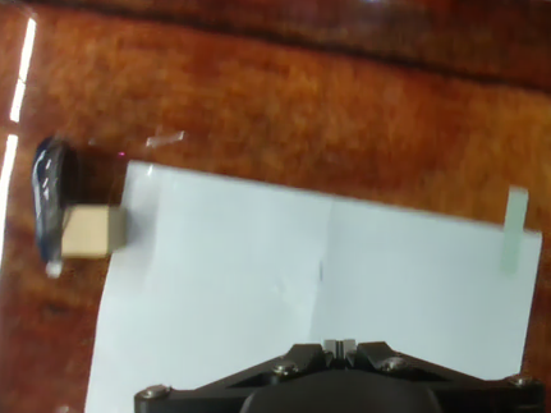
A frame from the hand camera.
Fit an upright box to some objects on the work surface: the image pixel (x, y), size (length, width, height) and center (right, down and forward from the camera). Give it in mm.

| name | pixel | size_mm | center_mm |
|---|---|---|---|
| wooden block | [90, 230] | [34, 33, 31] | [-119, 15, 417] |

